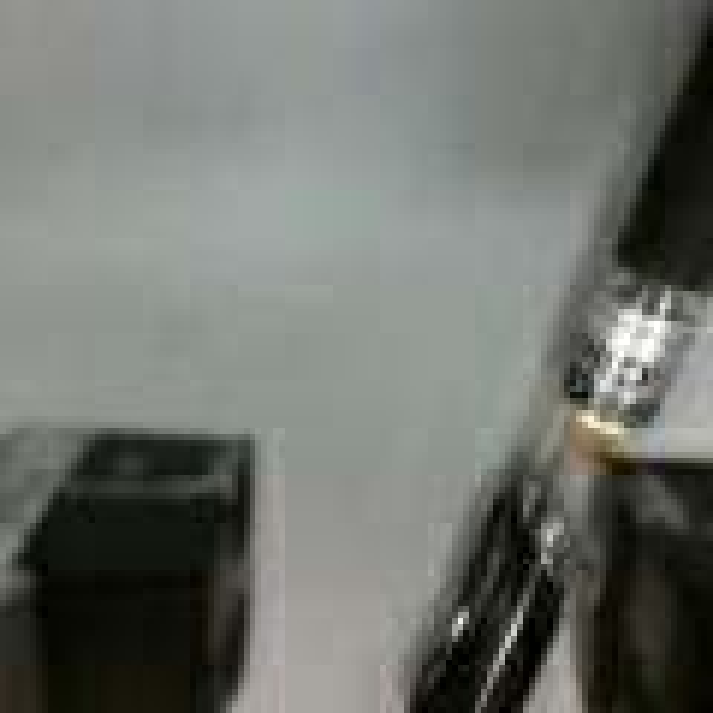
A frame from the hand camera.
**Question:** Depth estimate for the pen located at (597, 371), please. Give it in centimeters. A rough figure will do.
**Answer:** 10 cm.

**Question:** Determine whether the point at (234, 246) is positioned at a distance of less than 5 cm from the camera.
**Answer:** No.

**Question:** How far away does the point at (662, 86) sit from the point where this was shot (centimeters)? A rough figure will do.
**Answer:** 10 cm.

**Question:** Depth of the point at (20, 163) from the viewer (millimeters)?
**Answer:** 111 mm.

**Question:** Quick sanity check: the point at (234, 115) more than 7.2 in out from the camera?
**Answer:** No.

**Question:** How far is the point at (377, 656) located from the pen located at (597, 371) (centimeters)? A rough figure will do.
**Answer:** 6 cm.

